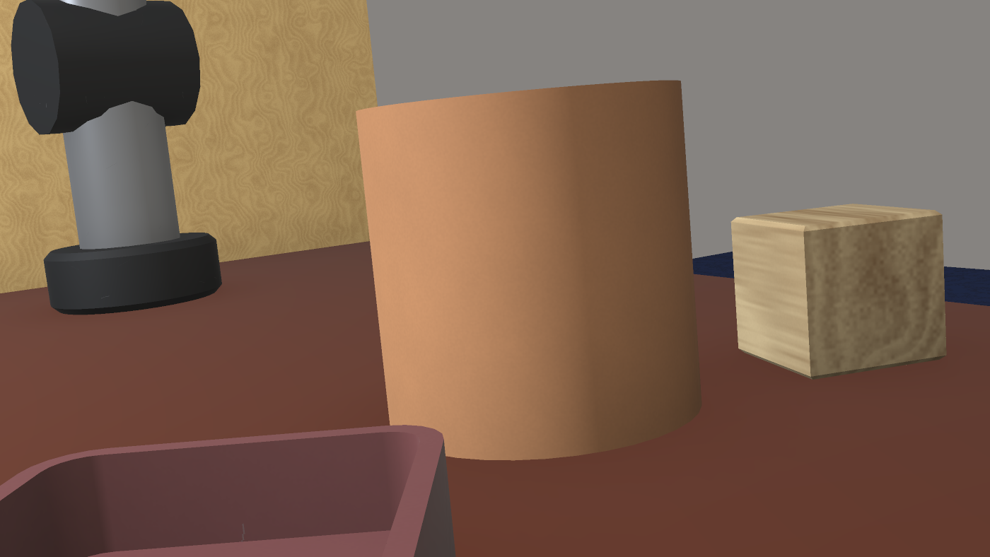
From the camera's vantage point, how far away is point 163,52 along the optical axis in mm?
580

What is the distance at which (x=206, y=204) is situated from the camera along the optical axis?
786mm

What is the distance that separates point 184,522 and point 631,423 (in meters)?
0.108

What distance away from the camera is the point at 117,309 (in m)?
0.568

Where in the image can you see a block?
(840, 288)

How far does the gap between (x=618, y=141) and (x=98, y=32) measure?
41.0cm

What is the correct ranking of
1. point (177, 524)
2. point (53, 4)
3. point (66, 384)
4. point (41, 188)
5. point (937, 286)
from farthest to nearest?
1. point (41, 188)
2. point (53, 4)
3. point (66, 384)
4. point (937, 286)
5. point (177, 524)

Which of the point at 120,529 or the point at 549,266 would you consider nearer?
the point at 120,529

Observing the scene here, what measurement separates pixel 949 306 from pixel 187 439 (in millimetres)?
276

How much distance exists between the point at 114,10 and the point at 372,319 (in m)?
0.249

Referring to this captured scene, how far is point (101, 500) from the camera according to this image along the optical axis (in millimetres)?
205

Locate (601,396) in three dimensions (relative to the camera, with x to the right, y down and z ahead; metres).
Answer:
(0.026, 0.029, 0.249)

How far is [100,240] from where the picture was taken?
582mm

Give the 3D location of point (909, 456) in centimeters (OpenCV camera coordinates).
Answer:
(9.2, 4.0, 22.8)

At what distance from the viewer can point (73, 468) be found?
0.202 meters

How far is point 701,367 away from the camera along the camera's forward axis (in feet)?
1.065

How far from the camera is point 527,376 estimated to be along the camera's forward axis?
0.809ft

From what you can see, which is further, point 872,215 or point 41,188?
point 41,188
